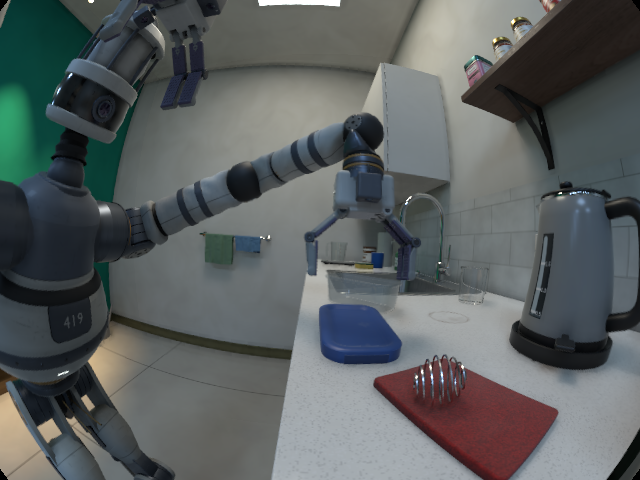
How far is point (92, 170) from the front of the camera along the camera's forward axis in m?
1.47

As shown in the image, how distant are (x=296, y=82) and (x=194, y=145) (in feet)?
3.74

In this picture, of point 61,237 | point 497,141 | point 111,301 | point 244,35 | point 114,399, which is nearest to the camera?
point 61,237

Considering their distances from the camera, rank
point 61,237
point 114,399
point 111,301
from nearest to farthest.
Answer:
point 61,237, point 114,399, point 111,301

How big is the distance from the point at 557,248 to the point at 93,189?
2.89m

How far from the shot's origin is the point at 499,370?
182 mm

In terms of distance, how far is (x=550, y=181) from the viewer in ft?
1.31

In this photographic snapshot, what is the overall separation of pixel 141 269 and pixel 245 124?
171.5 cm

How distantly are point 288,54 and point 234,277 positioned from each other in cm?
212.4

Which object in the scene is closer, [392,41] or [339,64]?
[392,41]

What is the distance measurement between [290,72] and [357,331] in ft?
7.99

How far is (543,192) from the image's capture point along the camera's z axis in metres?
0.43

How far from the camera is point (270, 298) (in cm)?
189.7

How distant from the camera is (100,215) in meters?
0.28

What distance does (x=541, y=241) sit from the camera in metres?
0.22

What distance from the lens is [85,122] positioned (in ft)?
0.58

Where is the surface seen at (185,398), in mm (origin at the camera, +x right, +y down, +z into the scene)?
(-845, 996, 1088)

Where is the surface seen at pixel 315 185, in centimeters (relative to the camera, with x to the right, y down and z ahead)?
(-3.7, -44.9, 192.0)

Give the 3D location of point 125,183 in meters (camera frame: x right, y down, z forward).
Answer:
(-2.043, -0.593, 1.854)

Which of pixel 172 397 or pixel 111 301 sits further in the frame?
pixel 111 301

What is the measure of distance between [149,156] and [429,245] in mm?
2562

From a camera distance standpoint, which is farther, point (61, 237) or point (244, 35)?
point (244, 35)

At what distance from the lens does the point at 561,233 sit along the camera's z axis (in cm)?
18.4
